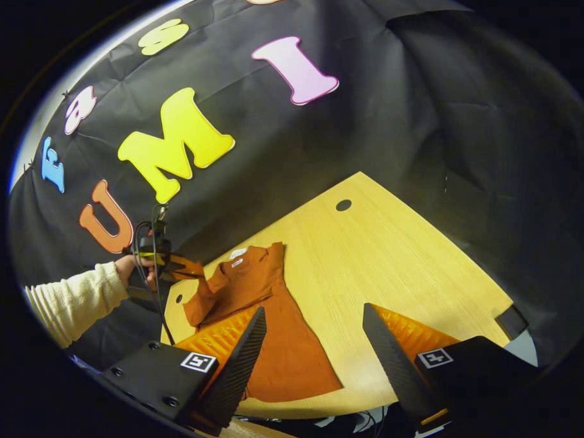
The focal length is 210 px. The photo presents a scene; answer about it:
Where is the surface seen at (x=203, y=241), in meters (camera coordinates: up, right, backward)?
(-0.105, -0.368, -0.801)

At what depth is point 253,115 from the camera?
542mm

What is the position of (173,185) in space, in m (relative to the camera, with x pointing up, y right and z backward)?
(0.129, -0.413, -0.621)

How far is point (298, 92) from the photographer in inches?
20.11

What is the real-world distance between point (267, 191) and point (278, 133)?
9.12 inches

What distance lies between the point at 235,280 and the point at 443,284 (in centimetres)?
61.1

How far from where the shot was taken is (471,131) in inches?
17.99

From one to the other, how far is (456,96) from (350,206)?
1.994 feet

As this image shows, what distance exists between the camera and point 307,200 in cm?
79.7

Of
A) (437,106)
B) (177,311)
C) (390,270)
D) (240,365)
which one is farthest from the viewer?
(177,311)

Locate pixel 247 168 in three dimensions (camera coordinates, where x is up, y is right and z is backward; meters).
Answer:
(0.187, -0.148, -0.650)

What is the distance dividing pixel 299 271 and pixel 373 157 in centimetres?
51.4

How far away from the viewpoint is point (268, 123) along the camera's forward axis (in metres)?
0.567

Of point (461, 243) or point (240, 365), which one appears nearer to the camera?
point (240, 365)

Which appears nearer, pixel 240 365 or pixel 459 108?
pixel 240 365

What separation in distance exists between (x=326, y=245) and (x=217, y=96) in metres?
0.595

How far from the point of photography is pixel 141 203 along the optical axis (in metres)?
0.621

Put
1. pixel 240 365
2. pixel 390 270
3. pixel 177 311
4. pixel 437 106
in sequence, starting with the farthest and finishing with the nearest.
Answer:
pixel 177 311 → pixel 437 106 → pixel 390 270 → pixel 240 365

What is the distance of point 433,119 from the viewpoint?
0.562 metres

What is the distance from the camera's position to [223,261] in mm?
824

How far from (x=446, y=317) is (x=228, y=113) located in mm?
763

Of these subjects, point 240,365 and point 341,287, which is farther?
point 341,287

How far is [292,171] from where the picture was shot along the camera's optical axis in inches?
27.36
